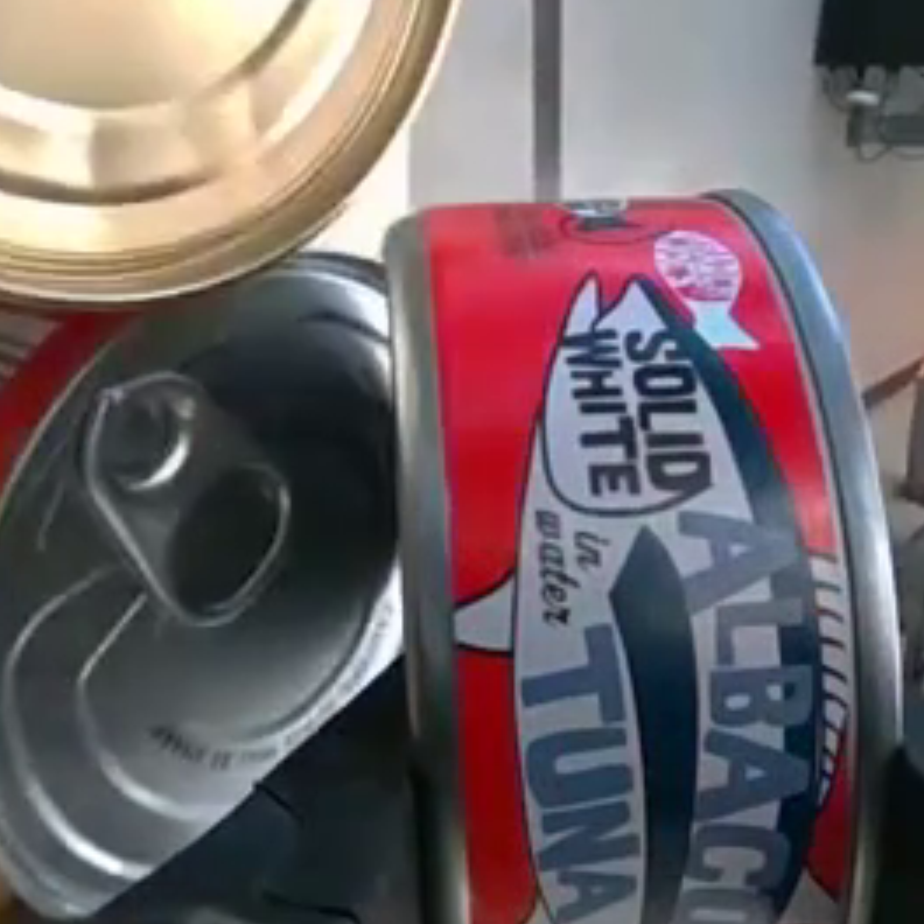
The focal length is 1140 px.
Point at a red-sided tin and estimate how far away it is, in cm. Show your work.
Position in the image: (642, 519)
Edges: (411, 643), (889, 607)
Span in the image = √((889 - 411)² + (643 - 607)²) = 479 px
Actual span ≈ 3.3 cm
Distance from the camera = focal length × actual span / span in the image = 1140 × 3.3 / 479 = 7.9 cm
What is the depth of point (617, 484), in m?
0.078
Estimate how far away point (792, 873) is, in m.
0.080
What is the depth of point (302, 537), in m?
0.119
